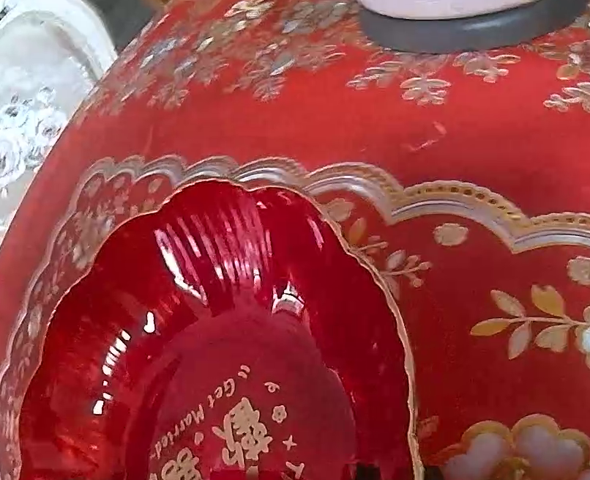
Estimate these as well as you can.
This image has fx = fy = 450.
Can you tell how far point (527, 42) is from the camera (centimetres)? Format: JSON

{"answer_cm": 19.0}

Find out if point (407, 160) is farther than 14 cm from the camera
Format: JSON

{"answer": true}

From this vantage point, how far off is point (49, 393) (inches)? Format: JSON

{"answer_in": 7.5}

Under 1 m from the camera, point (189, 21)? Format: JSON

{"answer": true}

